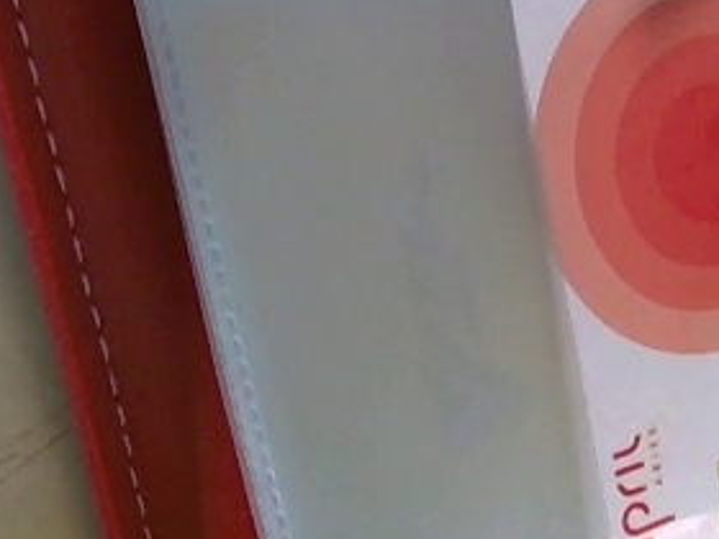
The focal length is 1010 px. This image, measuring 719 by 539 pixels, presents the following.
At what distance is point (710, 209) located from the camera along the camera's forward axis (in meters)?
0.130

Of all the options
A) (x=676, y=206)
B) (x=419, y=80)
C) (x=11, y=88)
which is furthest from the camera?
(x=676, y=206)

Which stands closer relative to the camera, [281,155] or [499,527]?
[281,155]

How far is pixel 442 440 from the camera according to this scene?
4.09 inches

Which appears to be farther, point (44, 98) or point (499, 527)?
point (499, 527)

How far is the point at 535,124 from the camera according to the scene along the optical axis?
11.6 centimetres

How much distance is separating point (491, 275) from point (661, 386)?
0.035 metres

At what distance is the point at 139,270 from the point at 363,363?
0.023 metres

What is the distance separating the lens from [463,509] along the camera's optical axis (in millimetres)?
106

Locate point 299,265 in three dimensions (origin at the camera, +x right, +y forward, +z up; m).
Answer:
(-0.005, 0.091, 0.000)

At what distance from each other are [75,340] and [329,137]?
29 mm

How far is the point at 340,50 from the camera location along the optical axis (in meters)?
0.094

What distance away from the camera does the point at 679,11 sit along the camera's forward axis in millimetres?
126

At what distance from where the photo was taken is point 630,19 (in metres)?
0.123

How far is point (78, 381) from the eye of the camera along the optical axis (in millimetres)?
86

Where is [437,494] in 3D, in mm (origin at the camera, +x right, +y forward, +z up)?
(8, 103, -23)

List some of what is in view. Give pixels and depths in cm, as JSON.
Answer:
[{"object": "red card holder", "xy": [57, 201], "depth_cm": 8.4}]
